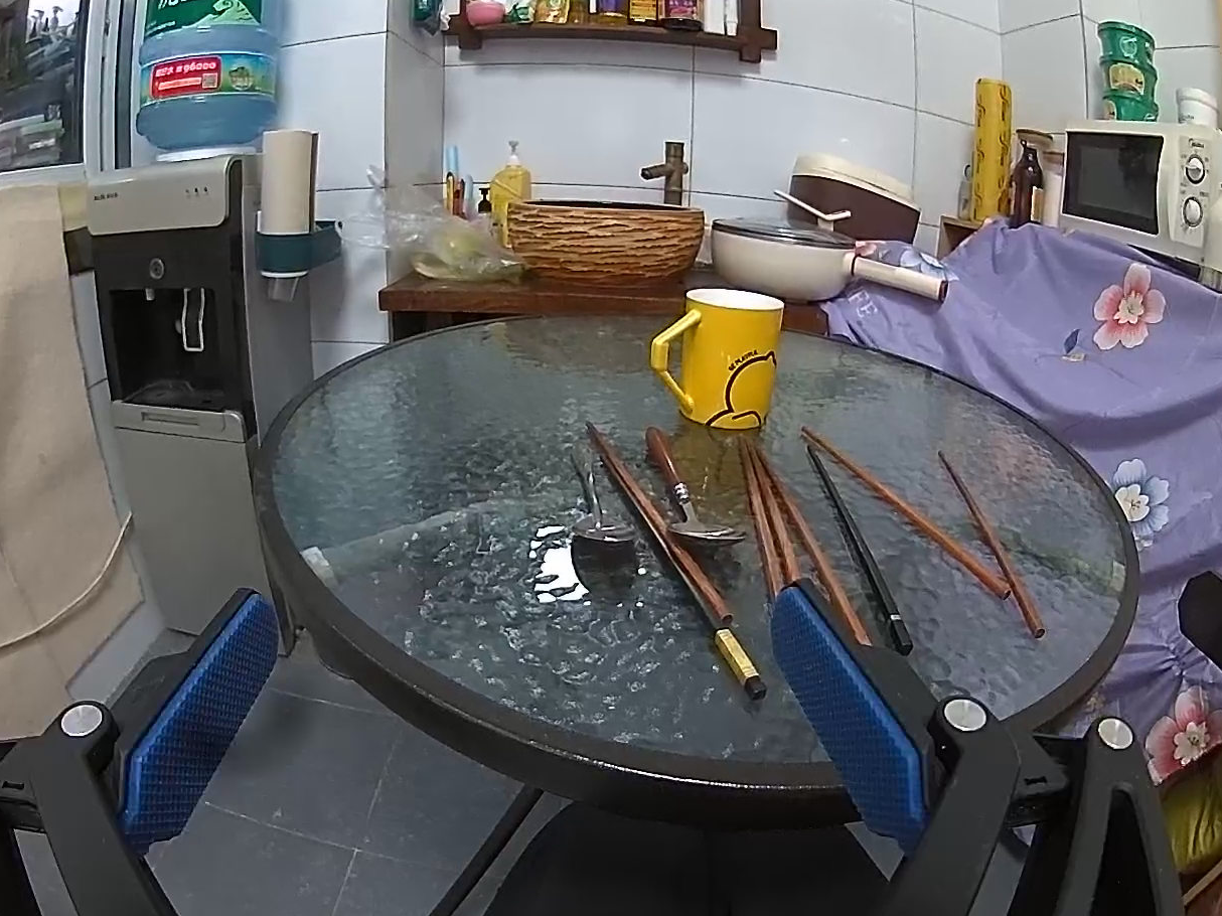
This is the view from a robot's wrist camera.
**Were the black chopstick at (849, 525) and the metal spoon at (591, 525) swapped, would the camera then see the black chopstick at (849, 525) to the left or right of the metal spoon at (591, 525)?**
left

**If I exchange the positions of the metal spoon at (591, 525) and the black chopstick at (849, 525), which way does the black chopstick at (849, 525) travel in this photo, right or left?**
left

